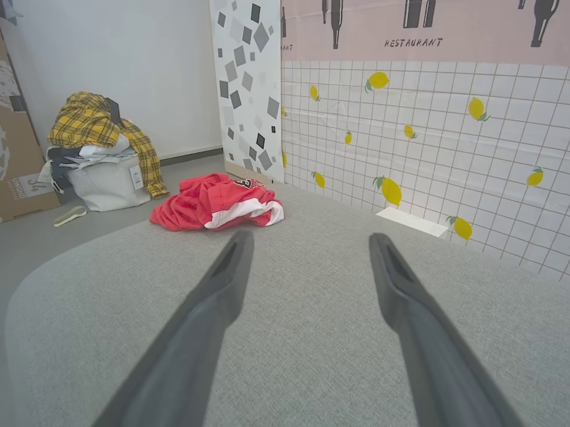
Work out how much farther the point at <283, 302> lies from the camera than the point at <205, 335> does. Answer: approx. 246 mm
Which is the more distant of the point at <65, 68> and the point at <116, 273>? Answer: the point at <65, 68>
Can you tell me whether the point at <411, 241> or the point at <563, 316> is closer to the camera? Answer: the point at <563, 316>
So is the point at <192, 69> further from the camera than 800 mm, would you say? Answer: yes
